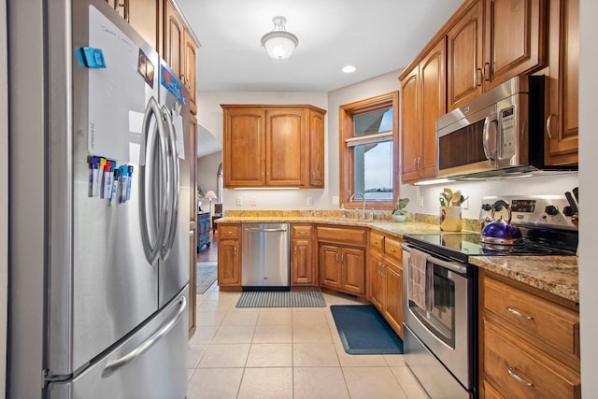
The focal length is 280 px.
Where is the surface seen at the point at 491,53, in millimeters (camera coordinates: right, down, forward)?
(1112, -840, 1630)

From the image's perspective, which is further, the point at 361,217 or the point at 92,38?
the point at 361,217

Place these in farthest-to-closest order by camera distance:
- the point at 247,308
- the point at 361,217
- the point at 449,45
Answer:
the point at 361,217 → the point at 247,308 → the point at 449,45

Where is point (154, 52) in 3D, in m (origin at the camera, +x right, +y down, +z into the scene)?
(-0.61, -0.62, 1.19)

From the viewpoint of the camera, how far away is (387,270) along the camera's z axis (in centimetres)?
246

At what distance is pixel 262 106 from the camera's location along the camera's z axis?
3.72m

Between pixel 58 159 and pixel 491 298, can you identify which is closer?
pixel 58 159

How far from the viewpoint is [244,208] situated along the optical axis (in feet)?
13.3

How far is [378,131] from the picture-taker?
3609 millimetres

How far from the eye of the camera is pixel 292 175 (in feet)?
12.4

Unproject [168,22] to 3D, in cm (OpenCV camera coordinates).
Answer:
(-85, -115, 184)

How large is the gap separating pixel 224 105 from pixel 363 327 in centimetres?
306

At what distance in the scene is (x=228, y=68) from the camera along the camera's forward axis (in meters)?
3.33

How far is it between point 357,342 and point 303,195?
7.18 feet

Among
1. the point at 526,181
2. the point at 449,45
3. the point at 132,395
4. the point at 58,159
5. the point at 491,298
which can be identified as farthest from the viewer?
the point at 449,45

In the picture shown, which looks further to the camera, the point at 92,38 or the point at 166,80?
the point at 166,80

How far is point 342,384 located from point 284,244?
1876 millimetres

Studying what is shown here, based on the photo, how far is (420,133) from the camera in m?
2.45

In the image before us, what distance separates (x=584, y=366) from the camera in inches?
27.0

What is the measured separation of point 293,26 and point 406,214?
2.17 m

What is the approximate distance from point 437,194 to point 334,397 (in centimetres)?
199

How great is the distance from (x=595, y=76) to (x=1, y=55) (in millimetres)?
1481

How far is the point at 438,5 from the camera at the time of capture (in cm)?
223
